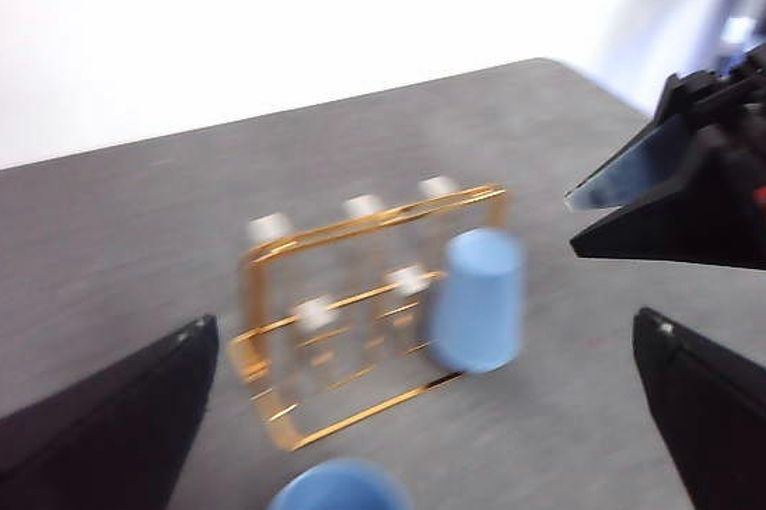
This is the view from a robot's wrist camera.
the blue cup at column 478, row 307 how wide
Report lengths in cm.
The blue cup at column 478, row 307: about 7.7 cm.
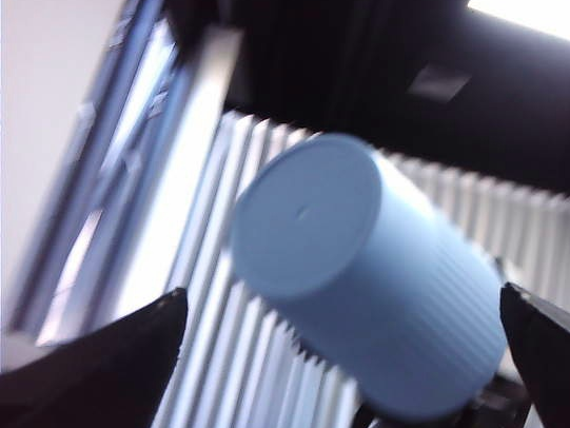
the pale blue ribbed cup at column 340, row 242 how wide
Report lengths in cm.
The pale blue ribbed cup at column 340, row 242: about 7.3 cm.
